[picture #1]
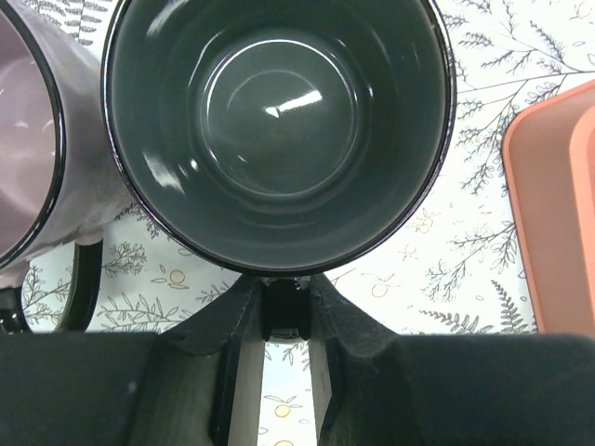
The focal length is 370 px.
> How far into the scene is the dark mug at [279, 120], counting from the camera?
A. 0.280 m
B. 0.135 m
B
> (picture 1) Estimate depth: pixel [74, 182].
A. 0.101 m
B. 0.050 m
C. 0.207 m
A
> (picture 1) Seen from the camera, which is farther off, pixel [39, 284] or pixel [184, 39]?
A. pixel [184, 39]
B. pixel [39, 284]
B
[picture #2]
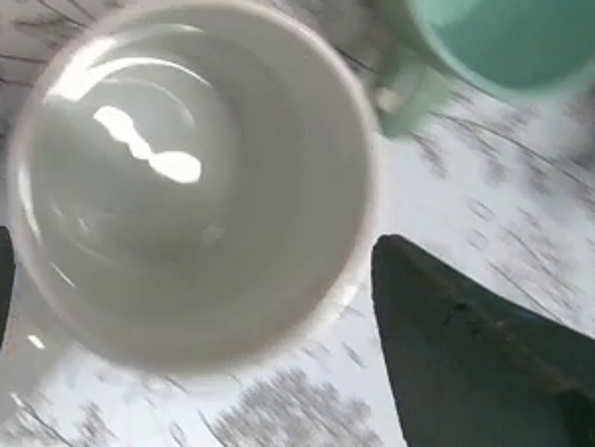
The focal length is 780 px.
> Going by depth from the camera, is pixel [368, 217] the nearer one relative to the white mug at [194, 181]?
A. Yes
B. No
A
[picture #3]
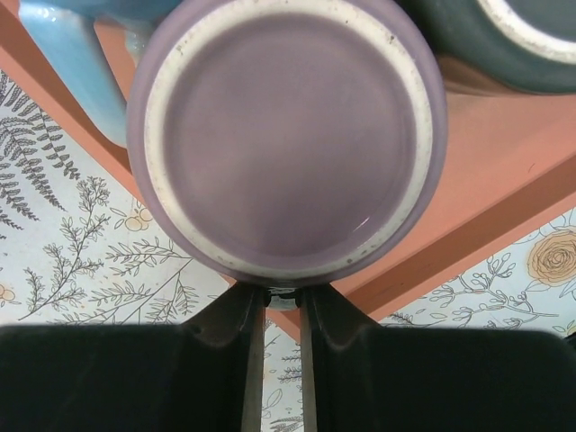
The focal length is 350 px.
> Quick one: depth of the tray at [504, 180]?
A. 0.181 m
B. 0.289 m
A
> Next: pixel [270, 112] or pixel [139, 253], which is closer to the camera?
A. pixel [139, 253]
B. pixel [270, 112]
B
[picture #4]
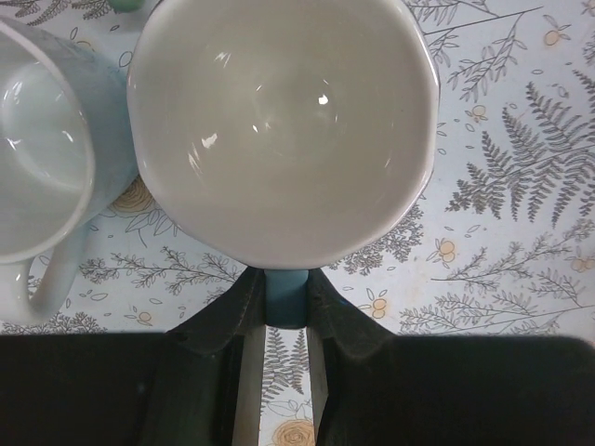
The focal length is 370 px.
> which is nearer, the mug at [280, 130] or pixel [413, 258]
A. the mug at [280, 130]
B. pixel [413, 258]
A
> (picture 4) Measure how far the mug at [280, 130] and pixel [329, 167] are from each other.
0.020 m
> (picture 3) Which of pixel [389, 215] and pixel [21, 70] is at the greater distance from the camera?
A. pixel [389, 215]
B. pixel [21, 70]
B
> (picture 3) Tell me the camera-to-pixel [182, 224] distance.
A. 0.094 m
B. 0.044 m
A
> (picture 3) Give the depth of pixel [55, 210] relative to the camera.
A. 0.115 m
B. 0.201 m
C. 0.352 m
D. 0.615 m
B
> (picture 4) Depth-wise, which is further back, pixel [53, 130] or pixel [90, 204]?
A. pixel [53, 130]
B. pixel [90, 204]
A
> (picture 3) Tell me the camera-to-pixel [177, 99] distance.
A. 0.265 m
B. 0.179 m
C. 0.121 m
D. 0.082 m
D
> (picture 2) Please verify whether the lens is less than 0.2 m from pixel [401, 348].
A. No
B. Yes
B
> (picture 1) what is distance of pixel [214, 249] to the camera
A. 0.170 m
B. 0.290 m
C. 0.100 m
C
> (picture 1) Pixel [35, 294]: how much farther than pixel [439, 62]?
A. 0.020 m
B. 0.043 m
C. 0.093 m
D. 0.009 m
C
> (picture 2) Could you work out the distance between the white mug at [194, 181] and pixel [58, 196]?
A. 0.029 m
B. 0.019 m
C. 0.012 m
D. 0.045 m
D
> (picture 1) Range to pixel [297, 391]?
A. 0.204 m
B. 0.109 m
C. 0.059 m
A
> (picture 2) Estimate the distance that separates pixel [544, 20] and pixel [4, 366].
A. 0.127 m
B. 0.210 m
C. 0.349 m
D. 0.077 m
B
